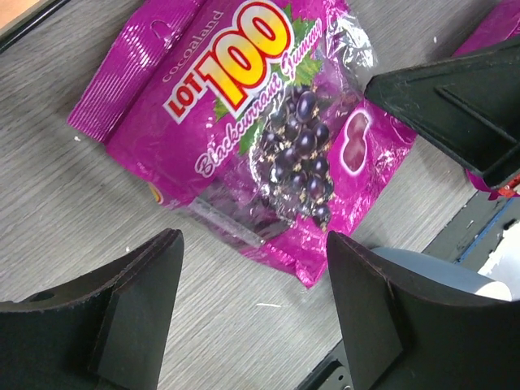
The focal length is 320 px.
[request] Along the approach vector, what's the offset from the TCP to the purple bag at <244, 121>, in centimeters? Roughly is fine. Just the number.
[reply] 4
